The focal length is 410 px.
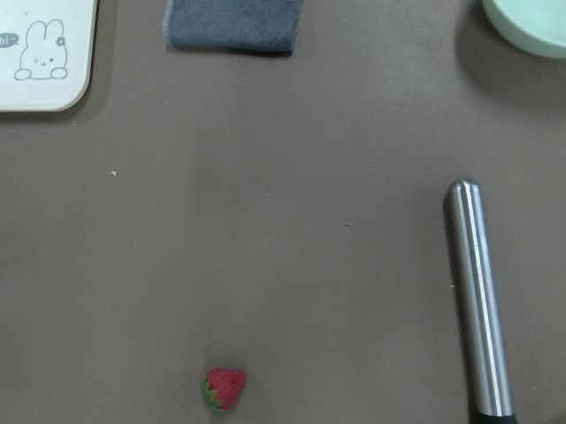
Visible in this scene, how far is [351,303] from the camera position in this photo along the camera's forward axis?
1.098 feet

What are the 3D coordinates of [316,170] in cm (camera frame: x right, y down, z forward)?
(2.8, -3.5, 35.2)

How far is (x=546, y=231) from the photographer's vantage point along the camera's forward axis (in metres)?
0.317

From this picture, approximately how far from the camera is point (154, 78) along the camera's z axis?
0.386 metres

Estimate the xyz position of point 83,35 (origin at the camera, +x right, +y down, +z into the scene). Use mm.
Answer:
(-197, -173, 402)

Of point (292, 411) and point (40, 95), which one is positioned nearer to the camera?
point (292, 411)

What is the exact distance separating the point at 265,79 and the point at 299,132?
0.059 metres

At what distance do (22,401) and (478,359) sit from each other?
0.393 meters

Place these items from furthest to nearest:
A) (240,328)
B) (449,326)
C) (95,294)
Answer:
(95,294) → (240,328) → (449,326)

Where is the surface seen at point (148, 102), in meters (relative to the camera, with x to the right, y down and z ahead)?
(-0.128, -0.101, 0.384)

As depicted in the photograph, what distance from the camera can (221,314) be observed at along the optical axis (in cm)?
35.1

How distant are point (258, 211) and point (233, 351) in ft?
0.395

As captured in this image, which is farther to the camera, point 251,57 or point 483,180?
point 251,57

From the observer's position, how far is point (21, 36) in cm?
41.4

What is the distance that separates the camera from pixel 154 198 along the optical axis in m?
0.373

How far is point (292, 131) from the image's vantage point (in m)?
0.359

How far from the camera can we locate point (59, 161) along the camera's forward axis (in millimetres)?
393

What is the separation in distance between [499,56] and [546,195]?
0.394 feet

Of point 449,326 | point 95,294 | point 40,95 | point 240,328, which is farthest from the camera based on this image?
point 40,95

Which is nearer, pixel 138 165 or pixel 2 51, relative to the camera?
pixel 138 165

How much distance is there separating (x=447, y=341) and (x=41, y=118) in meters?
0.422

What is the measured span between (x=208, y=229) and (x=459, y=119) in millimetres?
232

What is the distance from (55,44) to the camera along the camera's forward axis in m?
0.406
